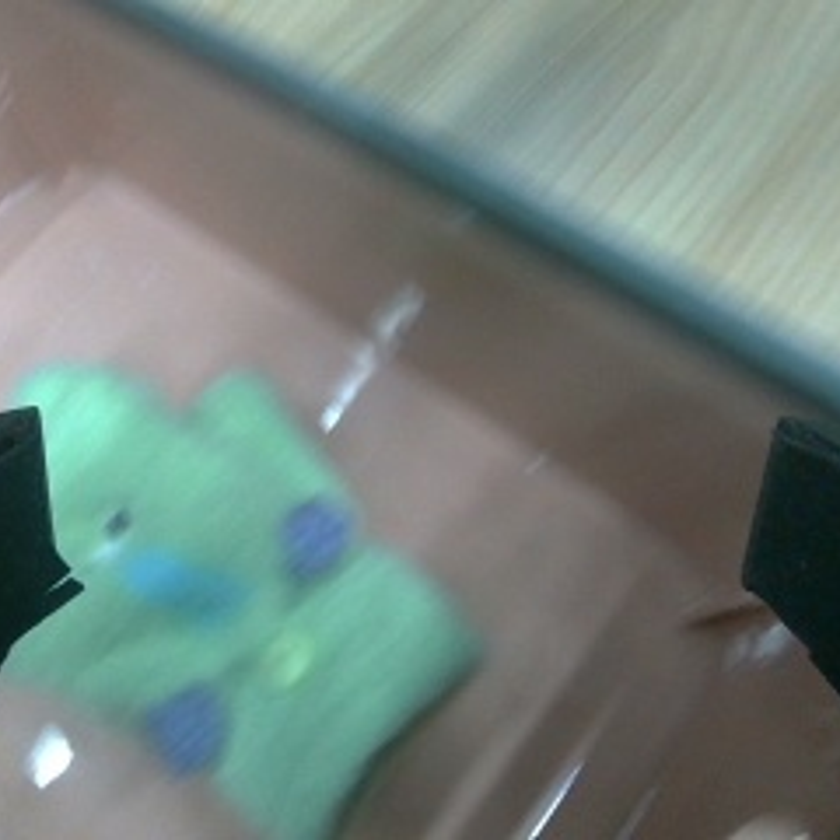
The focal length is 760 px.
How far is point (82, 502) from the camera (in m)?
0.157
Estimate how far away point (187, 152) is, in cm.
19.5
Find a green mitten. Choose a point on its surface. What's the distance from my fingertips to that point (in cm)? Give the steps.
Where the fingertips would meet: at (393, 471), depth ≈ 11.4 cm
Green mitten: at (253, 638), depth ≈ 15.3 cm
Ahead = object depth − fingertip depth = 15.3 − 11.4 = 3.9 cm
Right of the fingertips ≈ -2.5 cm
Down from the fingertips ≈ 3.6 cm
Total distance = √(ahead² + right² + down²) = √(3.9² + (-2.5)² + 3.6²) = 5.9 cm
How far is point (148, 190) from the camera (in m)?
0.238
